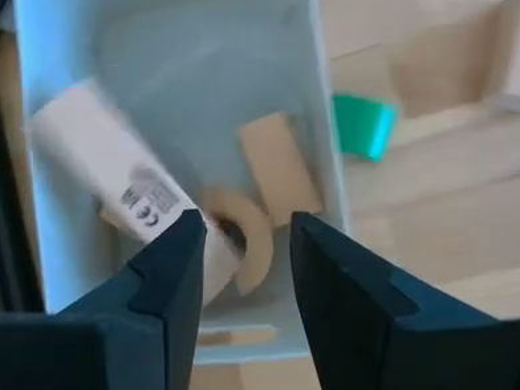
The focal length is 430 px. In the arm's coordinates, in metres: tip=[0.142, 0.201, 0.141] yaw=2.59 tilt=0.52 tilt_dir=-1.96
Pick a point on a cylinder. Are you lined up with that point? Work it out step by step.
Cylinder: pixel (104, 163)
Spot straight below the gripper: (249, 235)
Gap right in the image ≈ -0.068 m
Gap up in the image ≈ 0.034 m
Image right, in the arm's axes = (cos(yaw), sin(yaw)) = (cos(2.59), sin(2.59)) = (-0.852, 0.524)
Image up, in the arm's axes = (-sin(yaw), cos(yaw)) = (-0.524, -0.852)
Move = gap right * image right + gap up * image up = -0.068 * (-0.852, 0.524) + 0.034 * (-0.524, -0.852) = (0.040, -0.065) m
Target = tip + move = (0.142, 0.201) + (0.040, -0.065) = (0.182, 0.136) m
Length of the move = sqrt(0.040^2 + (-0.065)^2) = 0.076 m
Lined up (within 0.02 m)? 0.076 >= 0.02, so no
